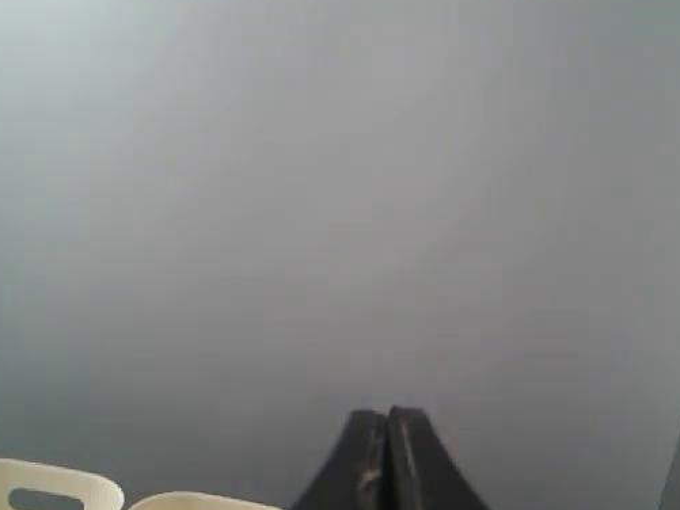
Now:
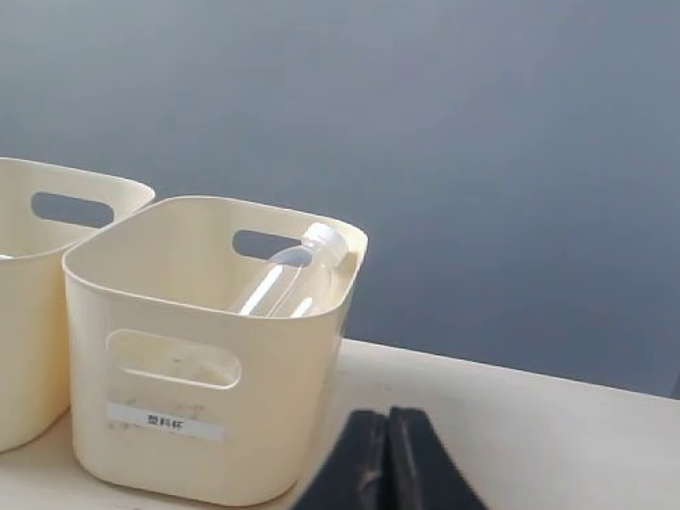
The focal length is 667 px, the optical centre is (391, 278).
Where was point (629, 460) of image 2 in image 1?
out of view
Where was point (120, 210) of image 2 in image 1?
[90, 507]
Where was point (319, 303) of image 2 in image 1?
out of view
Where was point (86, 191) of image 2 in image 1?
[61, 486]
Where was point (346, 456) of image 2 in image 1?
on the gripper
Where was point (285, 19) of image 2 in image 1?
[256, 267]
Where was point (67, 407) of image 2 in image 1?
out of view
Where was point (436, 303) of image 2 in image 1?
out of view
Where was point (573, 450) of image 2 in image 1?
out of view
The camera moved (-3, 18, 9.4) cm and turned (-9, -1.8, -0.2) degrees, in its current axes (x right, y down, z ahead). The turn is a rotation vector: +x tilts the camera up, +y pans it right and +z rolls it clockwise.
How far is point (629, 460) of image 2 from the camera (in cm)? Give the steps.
In image 1: out of view, so can't triangulate
Depth ≈ 59.1 cm
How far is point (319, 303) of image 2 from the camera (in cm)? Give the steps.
In image 1: out of view, so can't triangulate
Depth ≈ 61.1 cm
